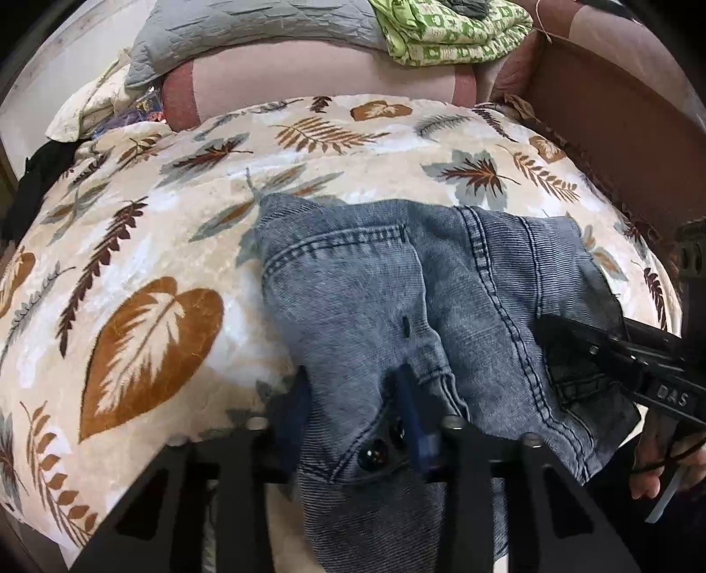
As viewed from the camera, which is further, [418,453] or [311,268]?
[311,268]

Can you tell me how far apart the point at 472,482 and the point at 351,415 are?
64 millimetres

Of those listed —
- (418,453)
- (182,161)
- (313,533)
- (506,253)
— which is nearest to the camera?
(418,453)

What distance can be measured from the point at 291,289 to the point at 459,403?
9.6 cm

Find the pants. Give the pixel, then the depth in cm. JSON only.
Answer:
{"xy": [397, 292], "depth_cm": 13.4}

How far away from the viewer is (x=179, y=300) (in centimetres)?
18.4

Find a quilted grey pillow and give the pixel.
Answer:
[246,35]

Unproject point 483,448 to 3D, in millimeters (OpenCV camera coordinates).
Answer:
(38, 42, 63)

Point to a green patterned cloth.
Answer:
(449, 35)

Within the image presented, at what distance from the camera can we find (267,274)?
0.133m

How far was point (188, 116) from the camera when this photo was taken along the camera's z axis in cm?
42.1

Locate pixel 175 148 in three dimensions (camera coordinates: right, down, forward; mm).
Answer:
(-318, -278, 352)

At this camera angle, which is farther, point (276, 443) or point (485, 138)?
point (485, 138)

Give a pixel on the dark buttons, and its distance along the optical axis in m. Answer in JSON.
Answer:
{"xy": [374, 453], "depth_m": 0.102}

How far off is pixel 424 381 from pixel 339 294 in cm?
5.7

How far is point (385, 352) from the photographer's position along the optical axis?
4.80 inches

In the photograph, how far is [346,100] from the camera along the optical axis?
0.466 meters

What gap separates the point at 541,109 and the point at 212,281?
91.7 cm

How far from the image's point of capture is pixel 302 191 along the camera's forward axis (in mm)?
267

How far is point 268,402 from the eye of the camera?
0.481 ft

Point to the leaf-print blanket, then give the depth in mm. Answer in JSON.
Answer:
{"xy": [146, 283], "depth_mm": 191}

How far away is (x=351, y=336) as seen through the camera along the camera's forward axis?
4.81 inches
